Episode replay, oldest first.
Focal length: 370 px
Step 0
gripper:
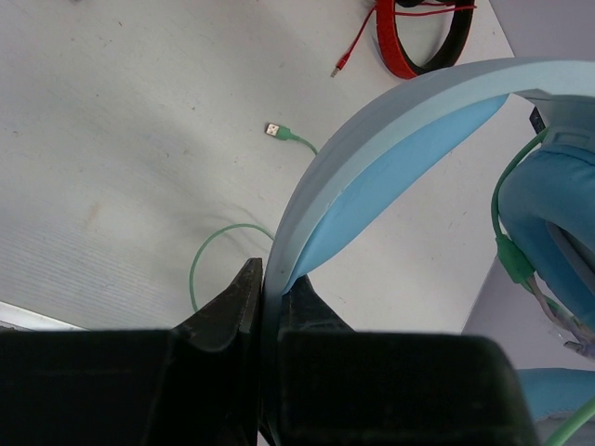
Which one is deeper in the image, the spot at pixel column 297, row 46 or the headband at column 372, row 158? It would be the spot at pixel column 297, row 46.
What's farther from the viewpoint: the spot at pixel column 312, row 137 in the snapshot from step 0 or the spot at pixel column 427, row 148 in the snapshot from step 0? The farther one is the spot at pixel column 312, row 137 in the snapshot from step 0.
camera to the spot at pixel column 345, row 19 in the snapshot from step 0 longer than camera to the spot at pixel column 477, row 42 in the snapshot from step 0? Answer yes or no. no
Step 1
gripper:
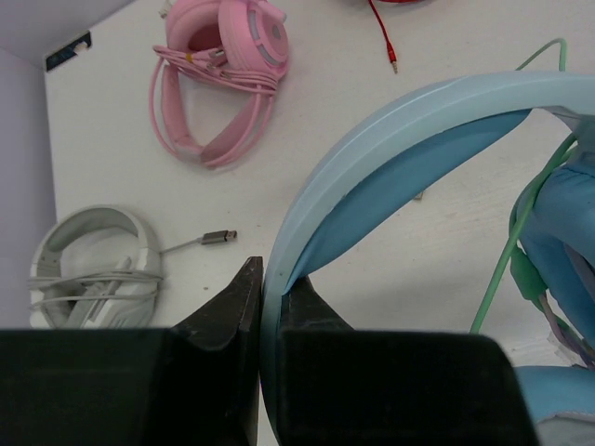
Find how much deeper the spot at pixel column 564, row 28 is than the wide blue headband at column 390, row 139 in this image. Estimated 27.4 cm.
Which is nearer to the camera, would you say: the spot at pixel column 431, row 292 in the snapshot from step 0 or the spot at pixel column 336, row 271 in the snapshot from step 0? Looks like the spot at pixel column 336, row 271 in the snapshot from step 0.
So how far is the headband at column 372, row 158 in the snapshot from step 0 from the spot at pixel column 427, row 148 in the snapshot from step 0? Somewhere around 2.1 cm.
